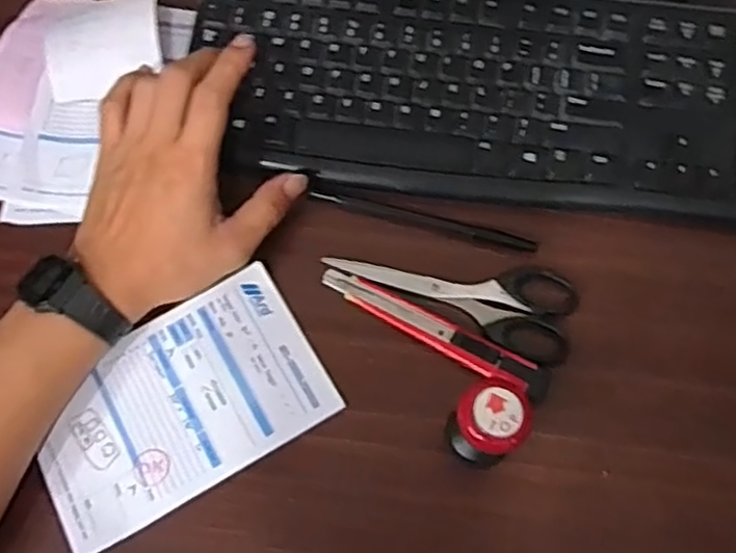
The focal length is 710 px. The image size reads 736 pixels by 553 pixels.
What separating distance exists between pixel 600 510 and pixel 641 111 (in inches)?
9.74

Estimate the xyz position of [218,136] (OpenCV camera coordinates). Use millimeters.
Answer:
(-84, -79, 401)

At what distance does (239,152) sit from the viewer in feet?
1.498

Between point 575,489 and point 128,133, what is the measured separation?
0.322 m

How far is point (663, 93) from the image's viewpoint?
0.457 metres

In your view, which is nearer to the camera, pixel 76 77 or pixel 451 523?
pixel 451 523

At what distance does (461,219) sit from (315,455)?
0.171 m

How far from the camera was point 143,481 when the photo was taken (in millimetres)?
396

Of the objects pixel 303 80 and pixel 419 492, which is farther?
pixel 303 80

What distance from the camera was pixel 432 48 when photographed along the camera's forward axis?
0.468 meters

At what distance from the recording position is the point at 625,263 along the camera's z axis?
17.20 inches

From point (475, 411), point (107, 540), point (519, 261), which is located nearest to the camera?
point (475, 411)

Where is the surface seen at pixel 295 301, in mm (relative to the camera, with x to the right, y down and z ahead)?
(-44, 16, 433)

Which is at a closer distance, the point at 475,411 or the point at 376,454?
the point at 475,411

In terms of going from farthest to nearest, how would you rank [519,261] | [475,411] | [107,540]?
[519,261] > [107,540] > [475,411]

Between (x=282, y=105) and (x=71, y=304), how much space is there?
0.592 feet

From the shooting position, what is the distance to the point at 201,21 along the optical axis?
1.580ft

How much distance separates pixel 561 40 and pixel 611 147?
0.080 metres

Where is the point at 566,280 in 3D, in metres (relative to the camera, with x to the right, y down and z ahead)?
(0.122, 0.002, 0.436)

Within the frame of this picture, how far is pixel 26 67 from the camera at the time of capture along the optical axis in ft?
1.578

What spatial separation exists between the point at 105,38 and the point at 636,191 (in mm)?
357

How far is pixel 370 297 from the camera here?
0.433 meters

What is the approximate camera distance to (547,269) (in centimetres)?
43.9
